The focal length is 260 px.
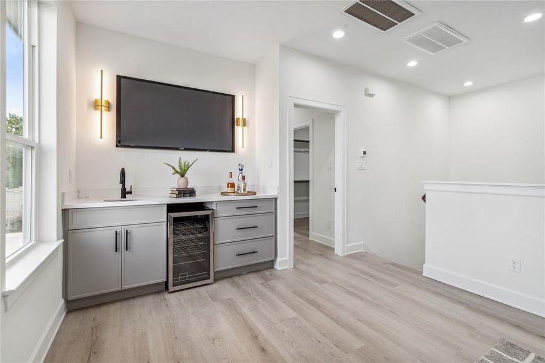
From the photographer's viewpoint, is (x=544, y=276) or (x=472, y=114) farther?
(x=472, y=114)

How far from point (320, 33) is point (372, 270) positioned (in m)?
2.86

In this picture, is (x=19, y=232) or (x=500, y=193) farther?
(x=500, y=193)

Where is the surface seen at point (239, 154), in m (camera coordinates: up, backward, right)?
(0.37, -3.54, -0.45)

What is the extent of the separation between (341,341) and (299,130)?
5584 mm

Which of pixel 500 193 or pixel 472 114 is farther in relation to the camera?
pixel 472 114

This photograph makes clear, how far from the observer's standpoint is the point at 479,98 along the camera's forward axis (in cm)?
490

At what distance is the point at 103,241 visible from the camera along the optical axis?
223 centimetres

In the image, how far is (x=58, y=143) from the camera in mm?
1971

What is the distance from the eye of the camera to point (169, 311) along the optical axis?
2180 millimetres

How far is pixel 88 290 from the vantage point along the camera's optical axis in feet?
7.11

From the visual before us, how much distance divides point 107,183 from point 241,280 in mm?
1787

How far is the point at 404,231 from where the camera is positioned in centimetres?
442

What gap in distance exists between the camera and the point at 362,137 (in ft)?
12.7

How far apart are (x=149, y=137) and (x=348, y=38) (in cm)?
258

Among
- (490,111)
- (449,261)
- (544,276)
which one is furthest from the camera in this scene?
(490,111)

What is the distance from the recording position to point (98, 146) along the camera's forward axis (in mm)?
2707

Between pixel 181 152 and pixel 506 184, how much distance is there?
3383 millimetres

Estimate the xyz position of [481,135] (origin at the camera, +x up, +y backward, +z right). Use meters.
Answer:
(0.88, -4.89, 4.00)

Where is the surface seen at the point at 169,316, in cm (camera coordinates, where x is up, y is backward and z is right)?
(-111, -211, -85)

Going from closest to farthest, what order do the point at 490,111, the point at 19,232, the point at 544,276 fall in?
1. the point at 19,232
2. the point at 544,276
3. the point at 490,111

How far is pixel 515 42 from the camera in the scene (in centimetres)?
312

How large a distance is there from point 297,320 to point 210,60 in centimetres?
315
